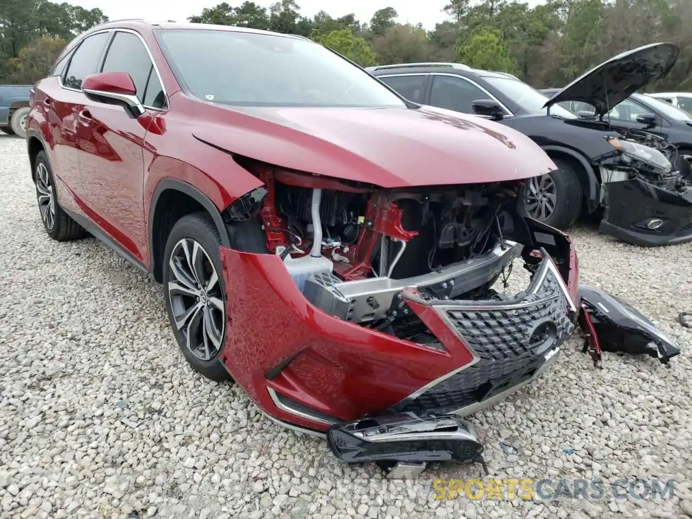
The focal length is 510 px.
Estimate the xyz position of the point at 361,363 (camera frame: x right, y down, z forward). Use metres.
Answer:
(0.06, 0.37, 1.80)

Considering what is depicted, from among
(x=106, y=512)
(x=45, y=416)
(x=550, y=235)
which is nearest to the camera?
(x=106, y=512)

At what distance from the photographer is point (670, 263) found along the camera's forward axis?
481 cm

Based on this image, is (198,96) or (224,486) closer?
(224,486)

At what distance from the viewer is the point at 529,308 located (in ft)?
6.61

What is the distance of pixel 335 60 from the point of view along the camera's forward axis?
3.56 m

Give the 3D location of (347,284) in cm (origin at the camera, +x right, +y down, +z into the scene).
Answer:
(1, 9, 194)

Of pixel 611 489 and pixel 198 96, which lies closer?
pixel 611 489

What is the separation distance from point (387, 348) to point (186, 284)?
1.21 metres

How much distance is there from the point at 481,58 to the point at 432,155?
100ft

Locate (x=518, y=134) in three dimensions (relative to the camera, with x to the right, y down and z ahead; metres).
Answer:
(0.91, -0.66, 2.69)

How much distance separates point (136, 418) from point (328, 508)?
3.33 ft

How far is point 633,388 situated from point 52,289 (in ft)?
12.5

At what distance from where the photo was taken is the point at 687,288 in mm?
4172

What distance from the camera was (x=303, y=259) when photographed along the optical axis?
205 cm

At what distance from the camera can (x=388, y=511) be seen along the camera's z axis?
1881 mm

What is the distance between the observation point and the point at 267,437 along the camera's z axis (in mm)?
2227

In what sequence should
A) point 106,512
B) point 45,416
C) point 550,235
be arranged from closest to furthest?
1. point 106,512
2. point 45,416
3. point 550,235

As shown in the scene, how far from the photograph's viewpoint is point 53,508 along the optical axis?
183 cm

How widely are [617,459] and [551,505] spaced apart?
469 mm

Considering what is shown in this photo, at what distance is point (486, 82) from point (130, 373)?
496 cm

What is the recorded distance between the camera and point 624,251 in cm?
510

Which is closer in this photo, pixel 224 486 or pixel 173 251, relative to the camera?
pixel 224 486
